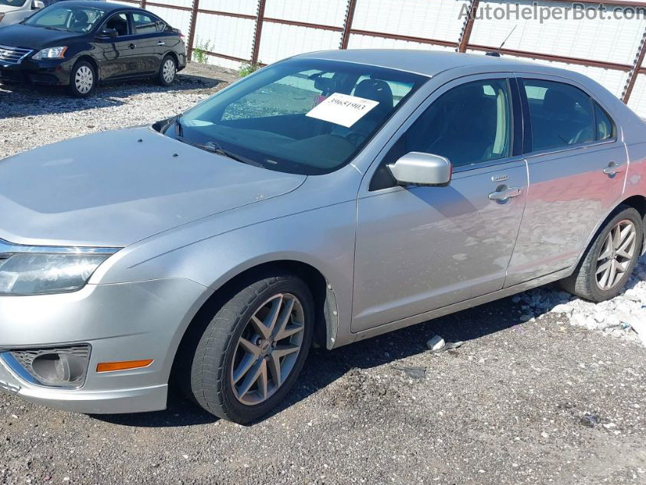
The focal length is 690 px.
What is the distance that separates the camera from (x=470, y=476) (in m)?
3.23

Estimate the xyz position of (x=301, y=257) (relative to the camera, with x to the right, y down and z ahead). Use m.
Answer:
(-0.10, 0.07, 3.18)

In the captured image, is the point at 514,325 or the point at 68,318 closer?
the point at 68,318

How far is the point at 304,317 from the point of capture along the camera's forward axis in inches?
134

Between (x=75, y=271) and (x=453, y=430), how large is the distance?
2069 millimetres

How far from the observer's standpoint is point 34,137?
8313mm

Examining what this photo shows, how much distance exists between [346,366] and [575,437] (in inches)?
50.7

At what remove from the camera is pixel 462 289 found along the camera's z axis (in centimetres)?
412

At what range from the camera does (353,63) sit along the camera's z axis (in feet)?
13.9

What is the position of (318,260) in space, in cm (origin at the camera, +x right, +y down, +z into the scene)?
(-2, 9, 325)

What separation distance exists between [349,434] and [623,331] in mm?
2670

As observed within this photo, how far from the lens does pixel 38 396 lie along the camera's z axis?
2.80 m

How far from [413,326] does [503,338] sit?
622 mm

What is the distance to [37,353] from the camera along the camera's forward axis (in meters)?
2.75

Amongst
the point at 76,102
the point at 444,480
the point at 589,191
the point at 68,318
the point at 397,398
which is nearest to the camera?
the point at 68,318

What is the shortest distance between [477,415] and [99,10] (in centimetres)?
1094

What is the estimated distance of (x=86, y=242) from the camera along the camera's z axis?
275cm

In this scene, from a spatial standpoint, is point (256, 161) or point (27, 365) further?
point (256, 161)

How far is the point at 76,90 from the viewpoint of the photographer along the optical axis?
11244 mm

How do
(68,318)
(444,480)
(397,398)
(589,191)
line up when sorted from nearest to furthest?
(68,318) < (444,480) < (397,398) < (589,191)

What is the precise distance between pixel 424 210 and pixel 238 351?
125cm

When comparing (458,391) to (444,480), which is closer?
(444,480)

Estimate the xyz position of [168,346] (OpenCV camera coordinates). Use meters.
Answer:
(-0.66, 0.44, 2.87)
